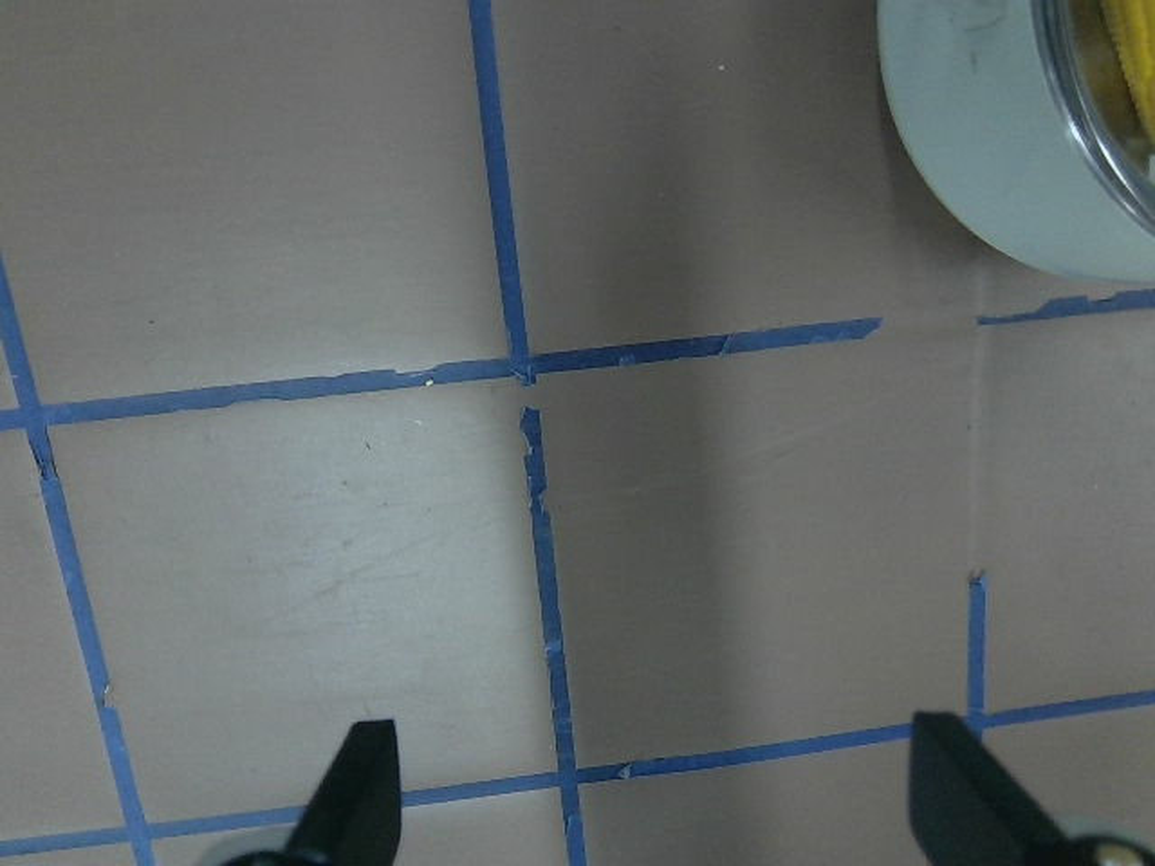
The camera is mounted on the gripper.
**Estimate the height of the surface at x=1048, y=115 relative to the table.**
Its height is 5.1 inches.

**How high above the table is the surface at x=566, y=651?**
Its height is 0.0 inches.

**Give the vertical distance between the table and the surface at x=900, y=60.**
Its height is 1.8 inches.

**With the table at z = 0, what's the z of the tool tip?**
I'd estimate 10.8 inches.

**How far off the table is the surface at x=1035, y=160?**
Its height is 4.4 inches.

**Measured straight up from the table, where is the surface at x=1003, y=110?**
It's 4.2 inches up.

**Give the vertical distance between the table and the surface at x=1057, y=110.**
Its height is 5.3 inches.

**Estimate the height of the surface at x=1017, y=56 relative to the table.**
It's 4.8 inches up.

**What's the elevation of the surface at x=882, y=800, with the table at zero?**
Its height is 0.0 inches.

